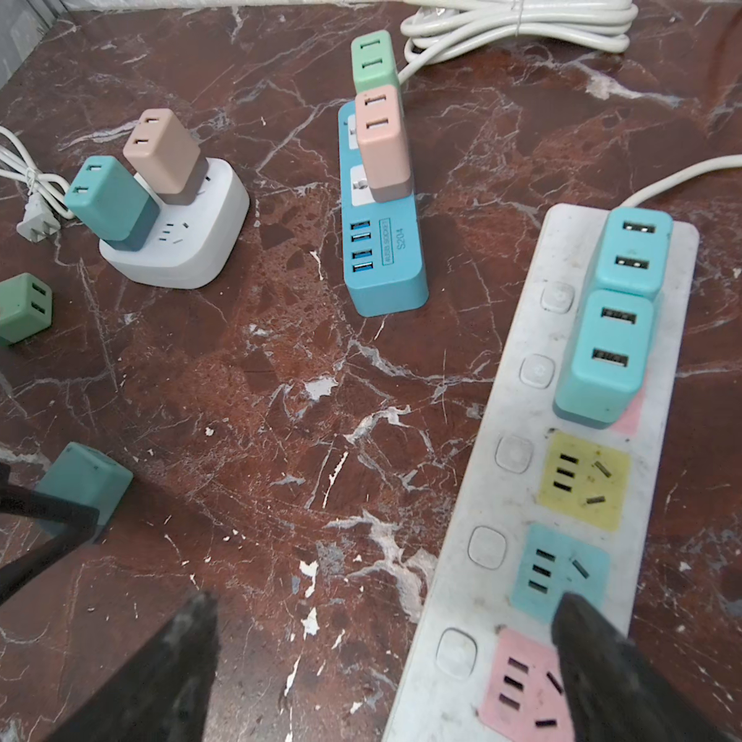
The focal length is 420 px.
(1) If the long white power strip were put where the green plug is and the green plug where the long white power strip is, would the green plug be moving away from the camera?
a) yes b) no
Solution: b)
(2) If the gripper moved sideways into the small white socket block at (188, 251), which side of the gripper, right or left, would trail behind the contact, as the camera sees it?
a) right b) left
Solution: a)
(3) After mirroring the image top-to-bottom, is the green plug on the right or left side?
a) right b) left
Solution: b)
(4) From the camera's view, to catch the long white power strip before it topples sideways into the green plug, put the support on its right or left side?
a) right b) left
Solution: b)
(5) Using top-left origin pixel coordinates, which of the small white socket block at (188, 251) or the long white power strip has the maximum vertical coordinate?
a) the small white socket block b) the long white power strip
Solution: b)
(6) Suppose this picture is shown in an ordinary, unmirrored preview. Does the long white power strip appear on the right or left side of the small white socket block at (188, 251)?
a) left b) right
Solution: b)
